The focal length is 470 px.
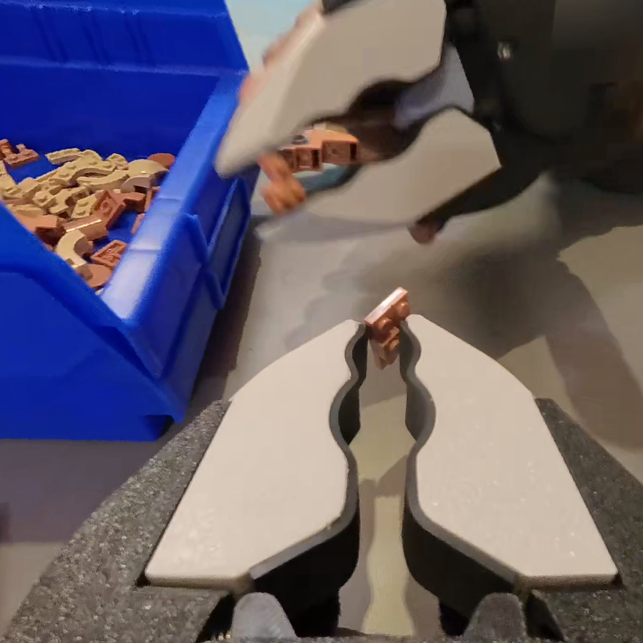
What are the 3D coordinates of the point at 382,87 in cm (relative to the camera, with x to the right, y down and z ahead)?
(2.1, -7.5, 15.8)

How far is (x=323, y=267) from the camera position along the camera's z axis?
28.3cm

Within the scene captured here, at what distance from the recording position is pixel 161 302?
164 millimetres

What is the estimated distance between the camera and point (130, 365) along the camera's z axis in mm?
151

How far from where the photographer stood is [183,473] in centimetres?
8.1

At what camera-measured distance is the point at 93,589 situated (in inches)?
2.51

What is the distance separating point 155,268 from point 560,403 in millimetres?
180

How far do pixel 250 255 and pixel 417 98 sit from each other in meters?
0.14

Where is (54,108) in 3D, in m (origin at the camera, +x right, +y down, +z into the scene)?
(-0.150, -0.120, 0.306)

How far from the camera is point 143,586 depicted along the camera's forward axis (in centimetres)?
6.4

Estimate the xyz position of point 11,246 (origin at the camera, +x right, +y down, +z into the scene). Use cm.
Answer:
(-7.0, -1.6, 12.0)

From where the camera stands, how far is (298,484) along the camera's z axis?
0.08 meters

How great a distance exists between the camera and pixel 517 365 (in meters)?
0.22

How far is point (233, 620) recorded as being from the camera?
2.40 inches
